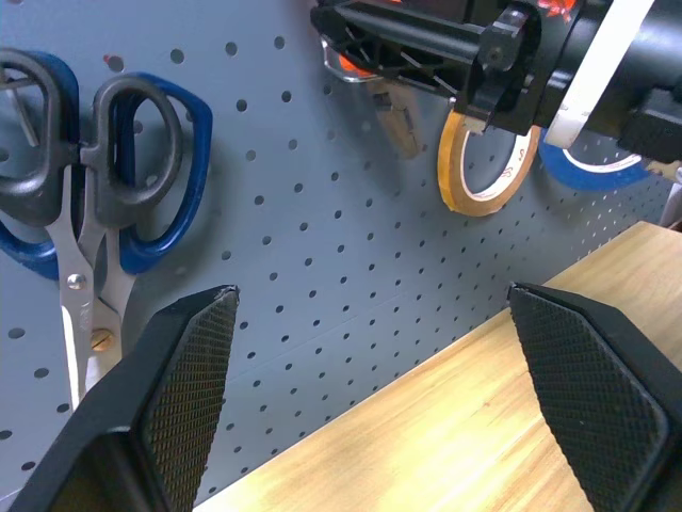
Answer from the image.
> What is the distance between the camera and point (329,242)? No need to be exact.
I'd say 0.26 meters.
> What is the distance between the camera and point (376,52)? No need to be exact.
I'd say 0.16 meters.
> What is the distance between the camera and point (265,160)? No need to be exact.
I'd say 0.21 meters.
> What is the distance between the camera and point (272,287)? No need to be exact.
I'd say 0.25 meters.
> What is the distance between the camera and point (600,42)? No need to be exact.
I'd say 0.13 meters.
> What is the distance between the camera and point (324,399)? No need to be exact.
I'd say 0.32 meters.
